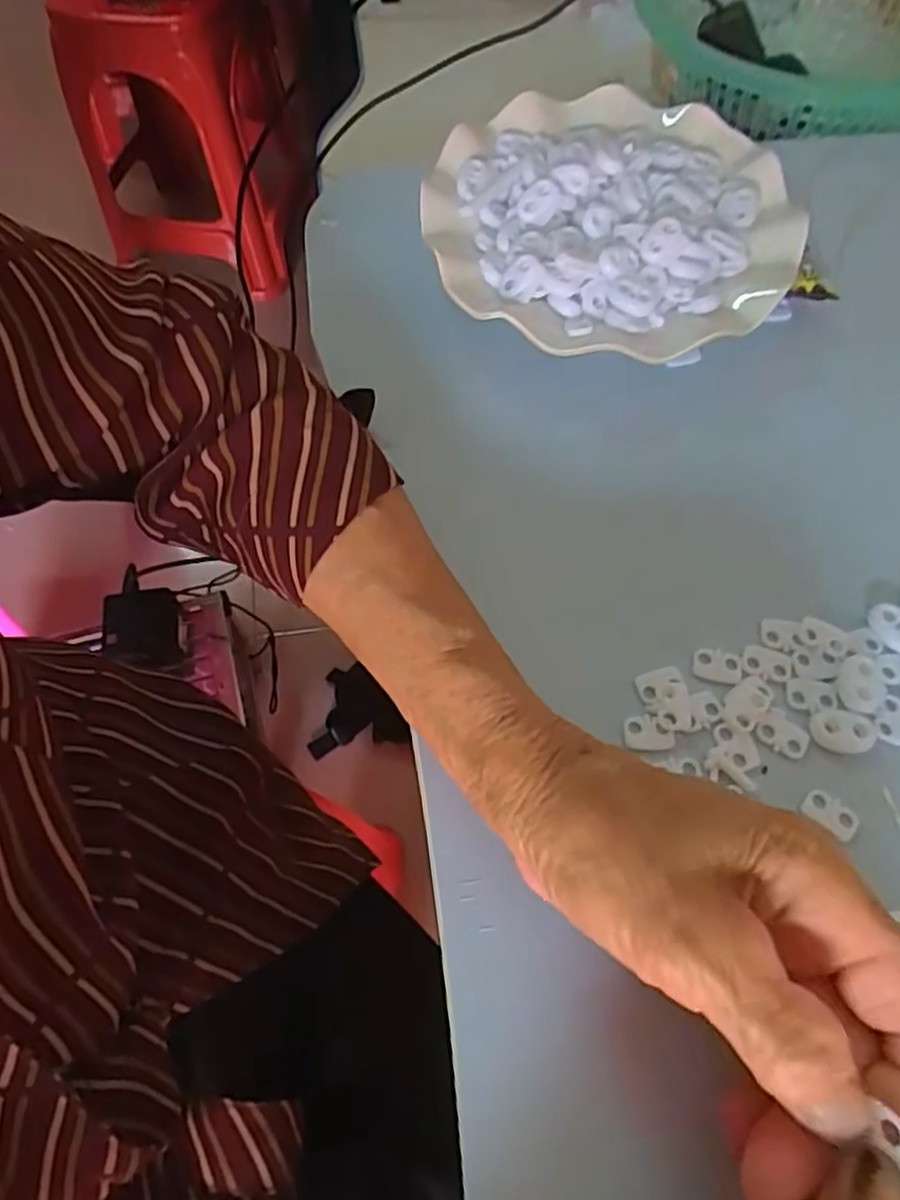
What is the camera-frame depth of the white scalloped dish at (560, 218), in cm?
35.0
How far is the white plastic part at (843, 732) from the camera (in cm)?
26.2
